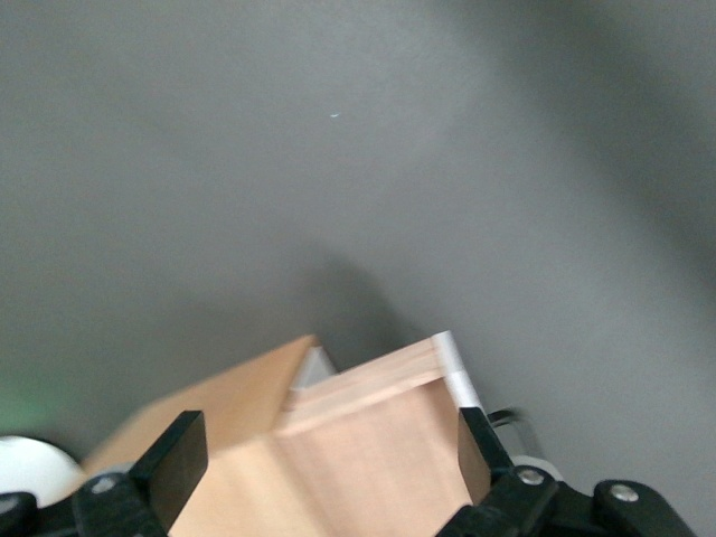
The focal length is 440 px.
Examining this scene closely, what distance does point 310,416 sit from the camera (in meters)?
0.351

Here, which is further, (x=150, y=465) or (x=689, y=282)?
(x=689, y=282)

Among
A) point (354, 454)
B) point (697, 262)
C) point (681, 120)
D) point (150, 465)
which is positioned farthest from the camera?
point (697, 262)

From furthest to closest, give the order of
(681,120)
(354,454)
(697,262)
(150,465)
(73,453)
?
(73,453) > (697,262) > (681,120) > (354,454) > (150,465)

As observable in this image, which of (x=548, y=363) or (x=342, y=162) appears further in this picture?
(x=548, y=363)

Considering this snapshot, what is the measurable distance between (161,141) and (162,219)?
0.292ft

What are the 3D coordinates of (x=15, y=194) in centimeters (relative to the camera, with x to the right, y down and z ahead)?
(-41.7, -9.5, 51.7)

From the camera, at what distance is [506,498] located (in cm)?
9.8

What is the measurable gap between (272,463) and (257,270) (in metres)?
0.244

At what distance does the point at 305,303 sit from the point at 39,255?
0.340 metres

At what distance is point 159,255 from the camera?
521 mm

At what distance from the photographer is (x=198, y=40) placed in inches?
17.85

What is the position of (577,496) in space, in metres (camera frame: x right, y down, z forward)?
(0.053, 0.055, 0.105)

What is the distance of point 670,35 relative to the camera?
41.4cm

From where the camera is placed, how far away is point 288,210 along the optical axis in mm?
493

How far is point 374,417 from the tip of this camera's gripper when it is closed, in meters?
0.239

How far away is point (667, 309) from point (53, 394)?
78.5 centimetres

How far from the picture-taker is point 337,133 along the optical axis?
46.6 centimetres

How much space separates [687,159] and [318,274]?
1.343 ft

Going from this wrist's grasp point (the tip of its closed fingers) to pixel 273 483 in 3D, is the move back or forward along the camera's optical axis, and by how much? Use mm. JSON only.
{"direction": "forward", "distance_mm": 171}

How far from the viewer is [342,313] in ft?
1.708

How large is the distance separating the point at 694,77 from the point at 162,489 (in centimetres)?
54.8

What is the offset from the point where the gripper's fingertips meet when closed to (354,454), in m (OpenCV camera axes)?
(0.003, 0.107, 0.239)

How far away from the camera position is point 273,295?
52.2 centimetres

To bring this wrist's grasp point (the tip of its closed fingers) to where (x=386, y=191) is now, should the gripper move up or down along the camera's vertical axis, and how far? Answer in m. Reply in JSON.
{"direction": "up", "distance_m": 0.152}

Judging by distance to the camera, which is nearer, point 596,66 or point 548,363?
point 596,66

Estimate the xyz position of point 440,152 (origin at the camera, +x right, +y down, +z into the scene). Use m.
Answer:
(0.084, -0.129, 0.462)
